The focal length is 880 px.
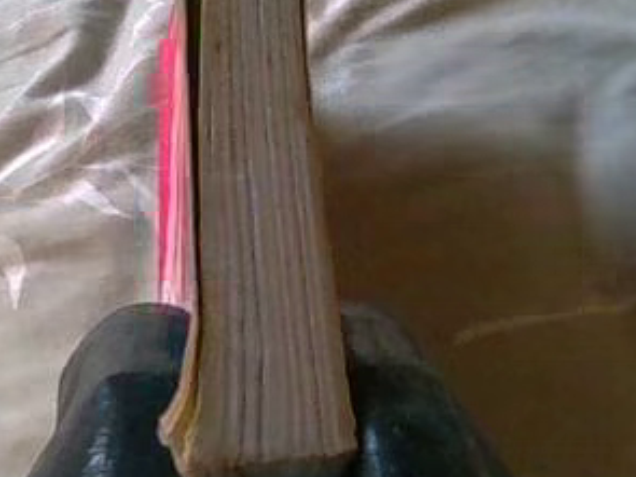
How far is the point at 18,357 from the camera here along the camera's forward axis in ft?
0.892

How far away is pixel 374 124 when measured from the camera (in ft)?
0.872

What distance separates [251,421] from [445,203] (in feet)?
0.603

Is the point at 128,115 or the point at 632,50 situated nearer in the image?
the point at 632,50

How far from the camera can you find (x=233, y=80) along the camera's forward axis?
82 mm

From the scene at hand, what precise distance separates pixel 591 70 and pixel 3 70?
238mm

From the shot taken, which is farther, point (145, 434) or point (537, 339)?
point (537, 339)

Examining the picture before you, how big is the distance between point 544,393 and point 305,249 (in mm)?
146

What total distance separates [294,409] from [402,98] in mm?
212

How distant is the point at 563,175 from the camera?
232mm

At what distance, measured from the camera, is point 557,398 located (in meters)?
0.202

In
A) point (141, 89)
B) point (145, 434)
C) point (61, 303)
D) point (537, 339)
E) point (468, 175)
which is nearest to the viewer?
point (145, 434)

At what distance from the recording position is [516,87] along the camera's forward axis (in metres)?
0.253

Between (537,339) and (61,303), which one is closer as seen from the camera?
(537,339)

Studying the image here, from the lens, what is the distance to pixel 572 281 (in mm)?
216

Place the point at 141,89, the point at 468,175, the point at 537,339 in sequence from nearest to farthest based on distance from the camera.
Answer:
1. the point at 537,339
2. the point at 468,175
3. the point at 141,89

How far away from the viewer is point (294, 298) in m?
0.070

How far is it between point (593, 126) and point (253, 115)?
0.176 metres

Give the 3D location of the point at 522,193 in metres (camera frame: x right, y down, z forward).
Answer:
(0.053, -0.012, 0.234)

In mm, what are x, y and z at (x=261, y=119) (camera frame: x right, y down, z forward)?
(-6, -11, 80)

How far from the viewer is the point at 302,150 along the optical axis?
7.8 centimetres

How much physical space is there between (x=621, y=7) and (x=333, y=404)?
0.727ft

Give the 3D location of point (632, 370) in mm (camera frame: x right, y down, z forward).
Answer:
(70, 30, 200)
